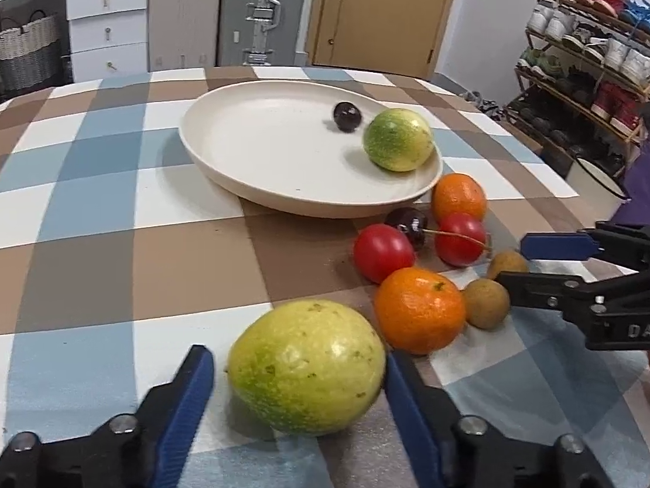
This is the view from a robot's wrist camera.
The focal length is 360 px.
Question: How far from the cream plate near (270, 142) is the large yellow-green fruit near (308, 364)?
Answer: approx. 24.5 cm

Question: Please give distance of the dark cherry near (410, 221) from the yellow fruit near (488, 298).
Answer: approx. 7.2 cm

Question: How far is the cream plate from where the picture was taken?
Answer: approx. 30.9 cm

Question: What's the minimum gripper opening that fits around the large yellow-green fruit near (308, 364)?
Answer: approx. 5.0 cm

